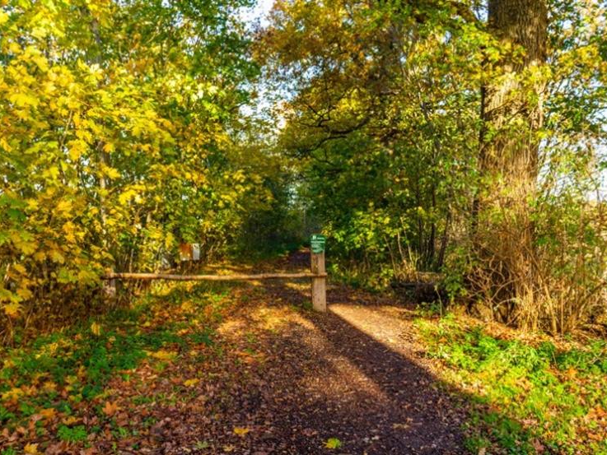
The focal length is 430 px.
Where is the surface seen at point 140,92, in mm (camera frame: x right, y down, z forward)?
(-2343, -1945, 6309)

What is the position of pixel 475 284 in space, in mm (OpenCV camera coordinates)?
(3203, 1056, 8011)

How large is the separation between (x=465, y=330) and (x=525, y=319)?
96 cm

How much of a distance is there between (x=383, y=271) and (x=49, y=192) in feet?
28.8

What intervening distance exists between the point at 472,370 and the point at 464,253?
2.42m

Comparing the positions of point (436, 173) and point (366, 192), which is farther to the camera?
point (366, 192)

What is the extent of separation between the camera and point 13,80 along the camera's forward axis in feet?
13.7

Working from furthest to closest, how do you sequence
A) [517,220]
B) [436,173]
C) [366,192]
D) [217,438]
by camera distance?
[366,192] → [436,173] → [517,220] → [217,438]

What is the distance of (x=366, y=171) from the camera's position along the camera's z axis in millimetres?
12020

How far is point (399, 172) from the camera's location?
37.5ft

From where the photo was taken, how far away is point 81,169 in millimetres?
6328

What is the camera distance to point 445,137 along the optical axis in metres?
9.44

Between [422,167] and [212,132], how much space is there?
209 inches

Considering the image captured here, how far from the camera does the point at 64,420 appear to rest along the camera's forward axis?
4218mm

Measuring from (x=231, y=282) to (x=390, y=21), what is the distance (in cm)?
741

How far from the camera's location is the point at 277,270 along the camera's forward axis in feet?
52.4

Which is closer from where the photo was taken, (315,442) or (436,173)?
(315,442)

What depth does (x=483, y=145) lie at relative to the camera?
798 centimetres

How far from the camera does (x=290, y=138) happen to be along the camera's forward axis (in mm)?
15795

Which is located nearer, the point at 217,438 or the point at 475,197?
the point at 217,438

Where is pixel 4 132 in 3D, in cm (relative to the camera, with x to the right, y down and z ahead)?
(-255, -82, 376)

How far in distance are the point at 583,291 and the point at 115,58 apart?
9419mm

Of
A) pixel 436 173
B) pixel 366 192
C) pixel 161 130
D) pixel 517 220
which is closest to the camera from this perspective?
pixel 161 130
